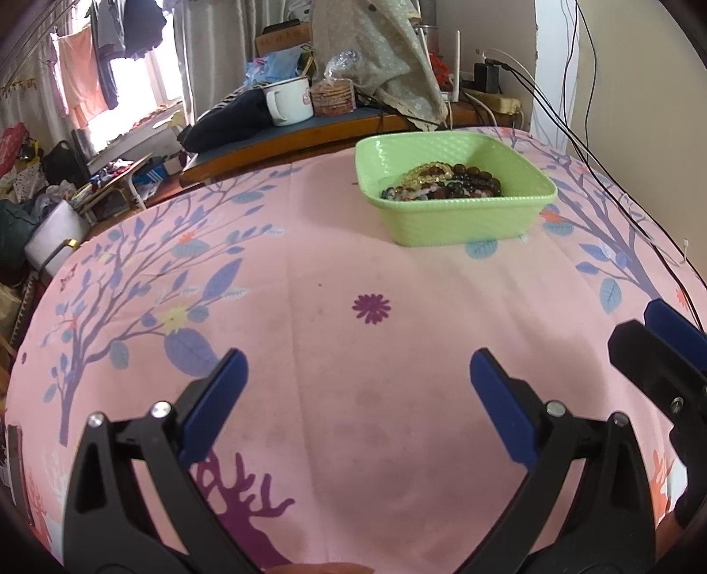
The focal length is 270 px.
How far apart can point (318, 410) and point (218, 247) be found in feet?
0.681

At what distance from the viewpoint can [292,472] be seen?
11.7 centimetres

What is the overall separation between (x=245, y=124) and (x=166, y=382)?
1.445 ft

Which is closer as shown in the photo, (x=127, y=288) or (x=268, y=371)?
(x=268, y=371)

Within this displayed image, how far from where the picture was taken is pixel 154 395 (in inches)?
5.95

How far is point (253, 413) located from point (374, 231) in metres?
0.181

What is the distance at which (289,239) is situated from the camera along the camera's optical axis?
25.6 centimetres

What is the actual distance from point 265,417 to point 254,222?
0.716ft

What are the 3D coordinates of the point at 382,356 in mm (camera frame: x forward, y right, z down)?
(161, 15, 48)

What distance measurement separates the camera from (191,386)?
0.076 m

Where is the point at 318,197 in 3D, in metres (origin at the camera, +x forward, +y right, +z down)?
(0.307, -0.046, -0.095)

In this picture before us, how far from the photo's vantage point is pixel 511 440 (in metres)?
0.065

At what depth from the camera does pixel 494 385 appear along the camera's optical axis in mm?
84

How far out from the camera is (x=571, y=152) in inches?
17.35

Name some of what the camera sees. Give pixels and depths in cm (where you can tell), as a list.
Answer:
- tangled beaded bracelets [441,183]
- pale green plastic basket [459,216]: 18.9 cm

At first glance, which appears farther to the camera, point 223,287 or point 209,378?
point 223,287

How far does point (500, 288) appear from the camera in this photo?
0.183 metres

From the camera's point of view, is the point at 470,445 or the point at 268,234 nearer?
the point at 470,445
